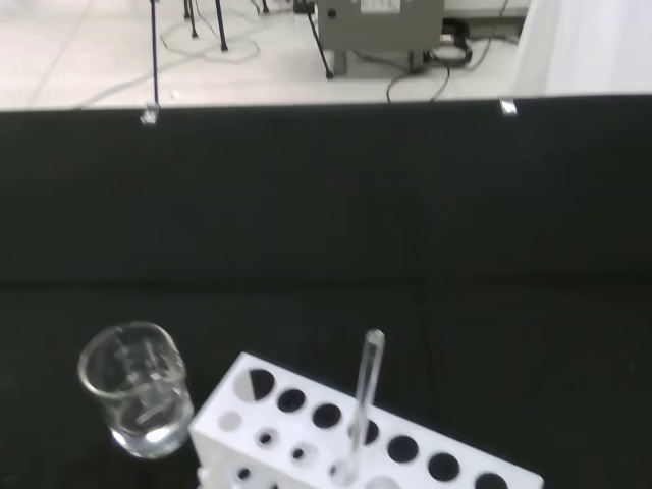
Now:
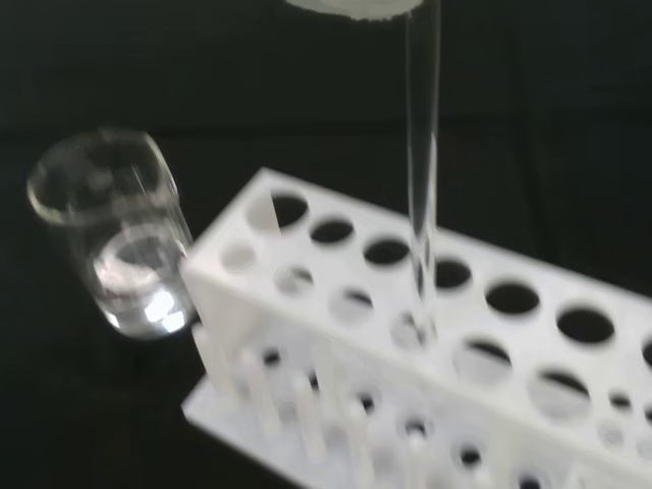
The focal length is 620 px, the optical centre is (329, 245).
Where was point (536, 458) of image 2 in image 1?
out of view
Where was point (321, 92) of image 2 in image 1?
[273, 248]
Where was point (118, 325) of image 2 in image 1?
[130, 453]
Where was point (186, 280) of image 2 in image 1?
[193, 435]
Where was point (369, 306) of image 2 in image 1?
[316, 456]
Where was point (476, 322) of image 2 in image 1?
[381, 467]
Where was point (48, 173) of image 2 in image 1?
[89, 354]
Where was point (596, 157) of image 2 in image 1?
[469, 311]
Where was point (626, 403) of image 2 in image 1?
out of view
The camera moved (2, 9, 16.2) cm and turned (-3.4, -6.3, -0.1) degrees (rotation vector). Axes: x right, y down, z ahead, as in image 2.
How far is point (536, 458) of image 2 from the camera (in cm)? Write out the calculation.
In image 1: out of view, so can't triangulate
Estimated depth ≈ 29.1 cm
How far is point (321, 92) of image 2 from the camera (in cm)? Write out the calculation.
In image 1: (273, 248)
Lens distortion: small
With the camera's turn undone = (273, 248) rotated by (3.4, 6.3, 0.1) degrees = (341, 211)
Shift in y = 211 - 92 = 119 px
Pixels from centre = 211 - 245 = -34 px
Depth = (focal length × move down - pixels from centre × move ahead) / shift = (620 × 9 - (-34) × 16.2) / 119 = (5580 - (-550.8)) / 119 = 6130.8 / 119 = 51.5 cm
